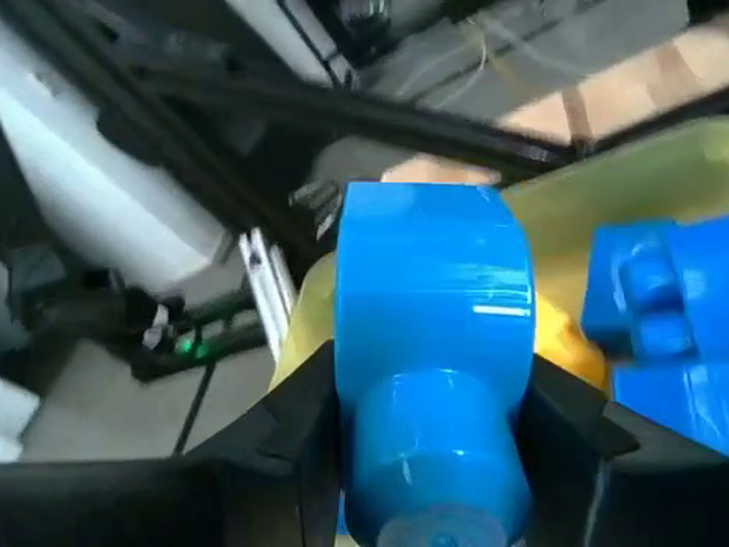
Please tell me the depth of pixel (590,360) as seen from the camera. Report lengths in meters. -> 0.222 m from the camera.
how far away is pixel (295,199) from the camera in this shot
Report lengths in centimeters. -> It's about 34.0 cm away.
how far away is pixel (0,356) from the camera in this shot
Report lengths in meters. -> Pixel (0,356) sits about 3.466 m away.
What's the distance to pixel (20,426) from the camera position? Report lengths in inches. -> The depth is 114.9 in.
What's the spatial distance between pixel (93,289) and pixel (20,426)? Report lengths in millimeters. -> Looks like 3147 mm.
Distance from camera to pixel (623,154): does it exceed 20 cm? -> Yes
